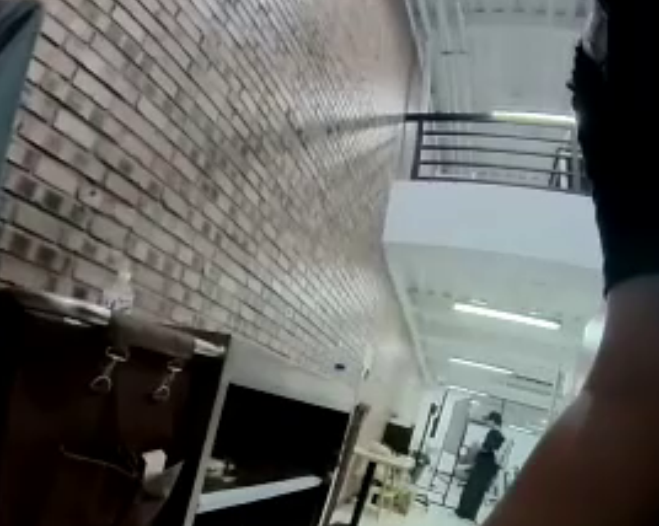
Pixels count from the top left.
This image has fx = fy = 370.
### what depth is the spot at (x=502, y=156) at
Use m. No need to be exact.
3.7 meters

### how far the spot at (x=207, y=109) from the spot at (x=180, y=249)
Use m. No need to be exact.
0.5 meters

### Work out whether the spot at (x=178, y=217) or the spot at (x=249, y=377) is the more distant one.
the spot at (x=178, y=217)

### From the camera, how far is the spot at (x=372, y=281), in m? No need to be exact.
3.3 meters

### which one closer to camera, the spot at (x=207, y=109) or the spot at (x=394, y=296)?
the spot at (x=207, y=109)

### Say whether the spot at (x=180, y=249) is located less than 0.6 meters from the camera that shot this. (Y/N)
N

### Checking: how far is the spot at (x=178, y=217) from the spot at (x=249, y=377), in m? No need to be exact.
0.7 meters

